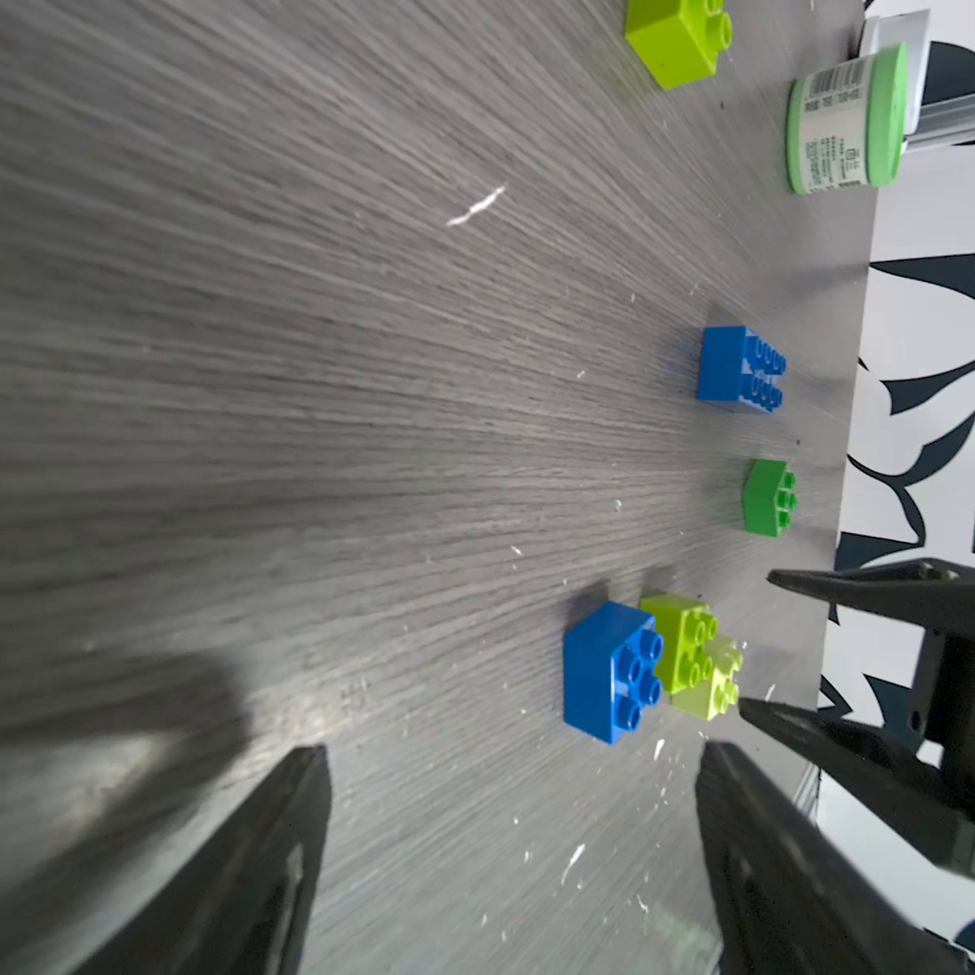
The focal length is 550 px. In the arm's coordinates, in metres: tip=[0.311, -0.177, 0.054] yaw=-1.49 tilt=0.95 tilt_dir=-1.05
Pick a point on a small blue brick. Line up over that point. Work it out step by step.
Small blue brick: pixel (616, 644)
Where the gripper would land: (365, 704)
Gap right in the image ≈ 0.083 m
Gap up in the image ≈ -0.011 m, ignoring height (the point only appears above the landing spot because of the viewpoint)
Image right, in the arm's axes = (cos(yaw), sin(yaw)) = (cos(-1.49), sin(-1.49)) = (0.081, -0.997)
Image up, in the arm's axes = (-sin(yaw), cos(yaw)) = (0.997, 0.081)
Move = gap right × image right + gap up × image up = 0.083 × (0.081, -0.997) + (-0.011) × (0.997, 0.081) = (-0.004, -0.084) m
Goal = tip + move = (0.311, -0.177) + (-0.004, -0.084) = (0.307, -0.261) m
Distance to move = √((-0.004)² + (-0.084)²) = 0.084 m
Already lined up (within 0.02 m)? 0.084 ≥ 0.02, so no
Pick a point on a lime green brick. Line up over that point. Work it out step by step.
Lime green brick: pixel (676, 32)
Where the gripper would land: (365, 704)
Gap right in the image ≈ 0.108 m
Gap up in the image ≈ 0.168 m
Image right, in the arm's axes = (cos(yaw), sin(yaw)) = (cos(-1.49), sin(-1.49)) = (0.081, -0.997)
Image up, in the arm's axes = (-sin(yaw), cos(yaw)) = (0.997, 0.081)
Move = gap right × image right + gap up × image up = 0.108 × (0.081, -0.997) + 0.168 × (0.997, 0.081) = (0.176, -0.094) m
Goal = tip + move = (0.311, -0.177) + (0.176, -0.094) = (0.487, -0.271) m
Distance to move = √(0.176² + (-0.094)²) = 0.200 m
Already lined up (within 0.02 m)? 0.200 ≥ 0.02, so no
